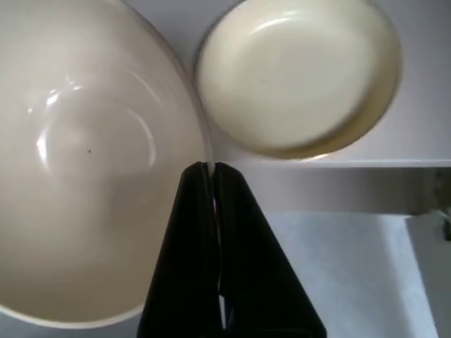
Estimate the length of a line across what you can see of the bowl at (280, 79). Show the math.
Real size: about 15.6 cm
Edge pixels: (197, 79), (398, 79)
Size in the image = 398 - 197 = 201 px
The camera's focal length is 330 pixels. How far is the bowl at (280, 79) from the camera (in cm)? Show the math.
Depth = focal length * real size / size in the image = 330 * 15.6 / 201 = 25.6 cm
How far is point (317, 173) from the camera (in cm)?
54.6
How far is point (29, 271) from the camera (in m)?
0.184
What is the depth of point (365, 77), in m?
0.257
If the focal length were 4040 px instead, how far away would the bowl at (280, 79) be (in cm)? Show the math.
Depth = focal length * real size / size in the image = 4040 * 15.6 / 201 = 313.6 cm
